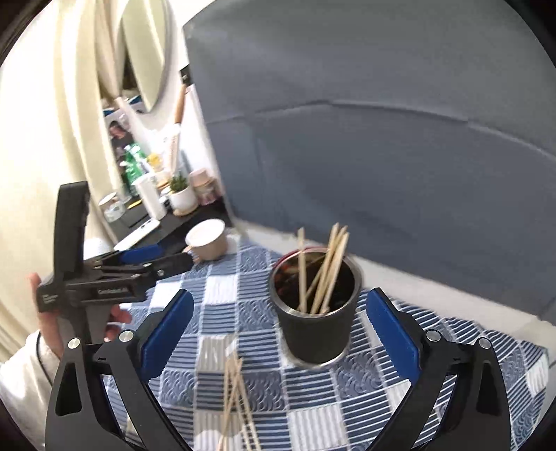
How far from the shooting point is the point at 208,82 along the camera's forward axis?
42.1 cm

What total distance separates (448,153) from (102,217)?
4.084ft

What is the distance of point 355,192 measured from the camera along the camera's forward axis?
362mm

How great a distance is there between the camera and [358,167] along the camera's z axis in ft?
1.084

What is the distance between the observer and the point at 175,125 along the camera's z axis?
48.9 cm

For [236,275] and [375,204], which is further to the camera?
[236,275]

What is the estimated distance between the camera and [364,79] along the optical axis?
238mm

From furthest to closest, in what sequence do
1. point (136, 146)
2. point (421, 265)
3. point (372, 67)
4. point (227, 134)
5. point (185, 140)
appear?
1. point (136, 146)
2. point (185, 140)
3. point (227, 134)
4. point (421, 265)
5. point (372, 67)

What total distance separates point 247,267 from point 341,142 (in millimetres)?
333

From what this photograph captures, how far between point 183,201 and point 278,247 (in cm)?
30.9

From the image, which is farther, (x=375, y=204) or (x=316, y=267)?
(x=375, y=204)

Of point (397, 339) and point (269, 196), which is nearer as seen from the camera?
point (397, 339)

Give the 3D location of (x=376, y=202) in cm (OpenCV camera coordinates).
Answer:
(16.9, -4.1, 34.3)

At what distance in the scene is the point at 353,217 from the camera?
15.62 inches

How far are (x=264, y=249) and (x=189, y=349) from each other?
11.52 inches

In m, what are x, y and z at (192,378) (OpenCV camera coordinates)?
(-0.146, 0.260, 0.279)

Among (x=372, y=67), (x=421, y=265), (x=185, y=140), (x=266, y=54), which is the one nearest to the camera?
(x=372, y=67)

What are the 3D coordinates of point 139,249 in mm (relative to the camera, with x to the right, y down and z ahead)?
(-180, 31, 237)

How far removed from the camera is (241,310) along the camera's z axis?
39.1cm

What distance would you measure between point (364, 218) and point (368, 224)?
0.048 feet

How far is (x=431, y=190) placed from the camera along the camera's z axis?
264mm

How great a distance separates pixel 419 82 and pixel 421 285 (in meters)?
0.367

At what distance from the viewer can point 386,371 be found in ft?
0.799
